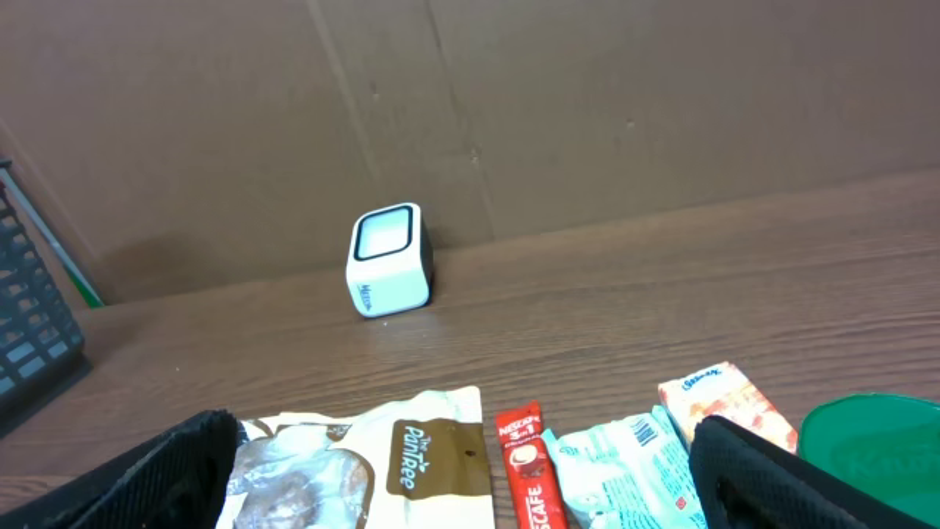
* **up-down alignment to the packet near column 379, row 469, tool frame:** Down 18 cm
* **sideways alignment to the packet near column 379, row 469:** Left 6 cm
* **the packet near column 379, row 469 forward distance from tips along the gripper's axis:** 15 cm
